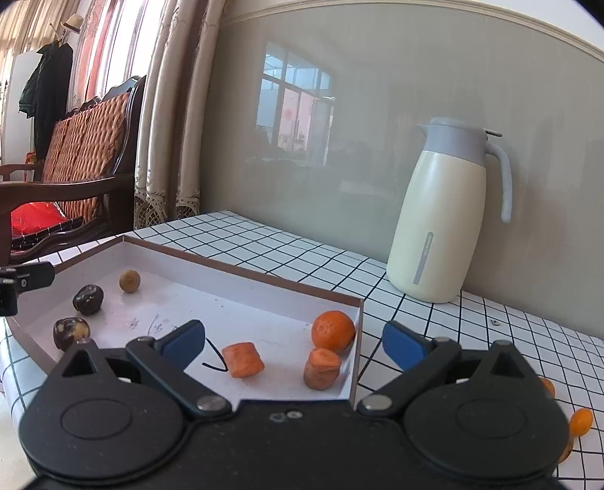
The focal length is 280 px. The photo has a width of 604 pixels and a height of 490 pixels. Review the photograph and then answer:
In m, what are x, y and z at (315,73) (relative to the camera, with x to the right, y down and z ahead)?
(0.044, -0.392, 0.510)

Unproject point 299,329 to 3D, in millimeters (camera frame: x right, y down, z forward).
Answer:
(4, 78, 296)

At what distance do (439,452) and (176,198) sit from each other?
2.489ft

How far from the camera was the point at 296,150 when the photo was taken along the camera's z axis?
58.1 centimetres

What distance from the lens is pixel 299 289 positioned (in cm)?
30.1

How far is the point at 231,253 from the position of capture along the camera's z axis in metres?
0.464

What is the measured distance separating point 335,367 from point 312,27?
0.660m

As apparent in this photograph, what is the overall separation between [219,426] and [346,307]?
252 millimetres

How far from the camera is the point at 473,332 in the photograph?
32.6 centimetres

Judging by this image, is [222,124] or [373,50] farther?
[222,124]

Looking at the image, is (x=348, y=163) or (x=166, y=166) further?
(x=166, y=166)

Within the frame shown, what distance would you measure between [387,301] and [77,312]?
40.4 centimetres

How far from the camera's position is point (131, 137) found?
693 mm

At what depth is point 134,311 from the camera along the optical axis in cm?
27.4

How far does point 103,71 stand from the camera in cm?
127.5

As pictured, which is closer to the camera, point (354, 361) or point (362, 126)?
point (354, 361)

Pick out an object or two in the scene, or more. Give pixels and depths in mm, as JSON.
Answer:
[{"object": "cream jug", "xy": [438, 226], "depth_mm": 355}, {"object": "tray floor", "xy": [151, 324], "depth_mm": 261}]

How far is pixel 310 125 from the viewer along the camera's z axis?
1.803 ft
